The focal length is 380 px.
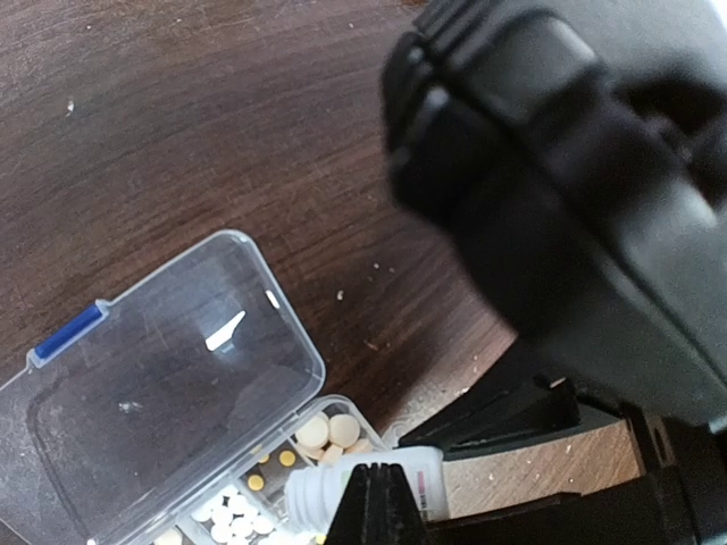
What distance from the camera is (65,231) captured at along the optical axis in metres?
0.115

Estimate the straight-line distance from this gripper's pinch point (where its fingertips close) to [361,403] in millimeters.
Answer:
60

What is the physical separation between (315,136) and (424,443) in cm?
13.8

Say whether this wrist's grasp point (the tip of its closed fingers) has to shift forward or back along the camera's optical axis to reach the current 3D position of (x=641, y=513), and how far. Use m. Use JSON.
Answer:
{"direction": "back", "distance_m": 0.043}

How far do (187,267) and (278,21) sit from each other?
0.479 ft

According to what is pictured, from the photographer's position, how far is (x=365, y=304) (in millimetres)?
162

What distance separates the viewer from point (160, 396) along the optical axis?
0.121m

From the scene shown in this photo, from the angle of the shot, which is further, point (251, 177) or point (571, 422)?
point (251, 177)

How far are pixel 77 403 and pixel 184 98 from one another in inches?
5.33

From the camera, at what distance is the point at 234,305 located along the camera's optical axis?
0.458 feet

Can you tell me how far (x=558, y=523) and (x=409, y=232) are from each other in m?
0.140

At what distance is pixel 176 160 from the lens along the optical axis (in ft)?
0.458

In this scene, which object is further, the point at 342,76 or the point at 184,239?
the point at 342,76

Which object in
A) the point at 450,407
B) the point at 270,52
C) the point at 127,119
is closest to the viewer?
the point at 450,407

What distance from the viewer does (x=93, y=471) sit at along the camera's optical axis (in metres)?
0.103

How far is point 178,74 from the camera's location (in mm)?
145

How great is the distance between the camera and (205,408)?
0.127 metres

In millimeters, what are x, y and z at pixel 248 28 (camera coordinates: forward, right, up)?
(165, -66, 136)

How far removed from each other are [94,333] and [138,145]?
79 mm

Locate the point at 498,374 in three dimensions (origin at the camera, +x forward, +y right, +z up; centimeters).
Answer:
(9.7, 3.4, -2.4)

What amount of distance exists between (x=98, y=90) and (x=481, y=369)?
228 millimetres

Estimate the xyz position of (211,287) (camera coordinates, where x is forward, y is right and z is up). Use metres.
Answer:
(0.137, -0.062, -0.001)

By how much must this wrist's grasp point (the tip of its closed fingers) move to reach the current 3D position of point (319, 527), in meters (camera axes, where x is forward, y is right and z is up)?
(0.008, -0.018, -0.022)

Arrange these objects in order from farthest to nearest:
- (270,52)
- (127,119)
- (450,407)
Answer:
(270,52) → (127,119) → (450,407)

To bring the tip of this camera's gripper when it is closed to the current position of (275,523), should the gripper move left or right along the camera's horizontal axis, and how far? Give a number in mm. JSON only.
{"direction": "left", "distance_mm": 39}

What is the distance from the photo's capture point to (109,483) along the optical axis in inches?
4.14
